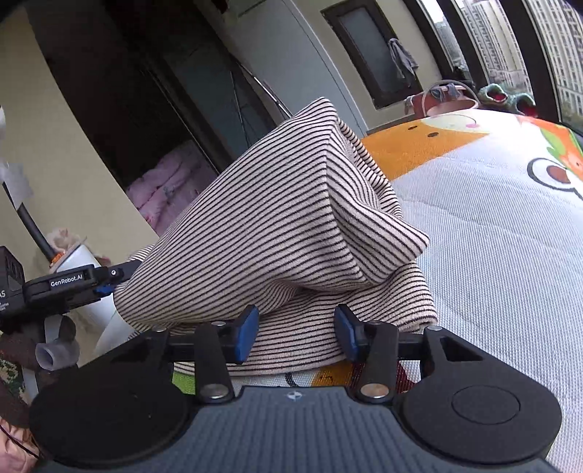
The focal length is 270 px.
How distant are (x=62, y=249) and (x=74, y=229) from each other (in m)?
0.181

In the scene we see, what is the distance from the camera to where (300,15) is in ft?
5.222

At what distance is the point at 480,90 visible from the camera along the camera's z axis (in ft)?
3.318

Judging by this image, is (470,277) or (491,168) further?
(491,168)

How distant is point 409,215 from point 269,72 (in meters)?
2.298

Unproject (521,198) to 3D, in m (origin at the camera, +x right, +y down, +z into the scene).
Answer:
(0.159, -0.035, 0.137)

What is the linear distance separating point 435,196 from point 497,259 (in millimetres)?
90

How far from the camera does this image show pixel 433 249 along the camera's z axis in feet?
0.554

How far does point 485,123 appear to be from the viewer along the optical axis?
254mm

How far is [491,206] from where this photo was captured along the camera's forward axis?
0.509ft

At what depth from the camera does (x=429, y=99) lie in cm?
120.4

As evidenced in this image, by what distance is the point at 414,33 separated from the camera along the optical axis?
4.869ft

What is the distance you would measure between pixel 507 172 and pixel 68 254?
75.3 cm

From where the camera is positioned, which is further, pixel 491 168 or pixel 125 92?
pixel 125 92

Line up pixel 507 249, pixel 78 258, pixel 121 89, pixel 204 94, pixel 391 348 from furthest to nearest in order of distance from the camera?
pixel 204 94
pixel 121 89
pixel 78 258
pixel 507 249
pixel 391 348

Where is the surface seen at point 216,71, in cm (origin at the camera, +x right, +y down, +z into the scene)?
(-65.5, -151.6, 189.9)

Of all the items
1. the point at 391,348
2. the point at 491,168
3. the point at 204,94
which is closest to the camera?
the point at 391,348

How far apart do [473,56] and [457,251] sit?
1638 mm

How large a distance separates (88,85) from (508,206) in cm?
247.3

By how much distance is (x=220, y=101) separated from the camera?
201.1 centimetres

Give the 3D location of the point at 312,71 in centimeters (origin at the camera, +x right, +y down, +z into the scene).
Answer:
(15.1, -146.1, 189.6)

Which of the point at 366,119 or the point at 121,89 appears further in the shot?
the point at 366,119

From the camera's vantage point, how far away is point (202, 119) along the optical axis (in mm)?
1443
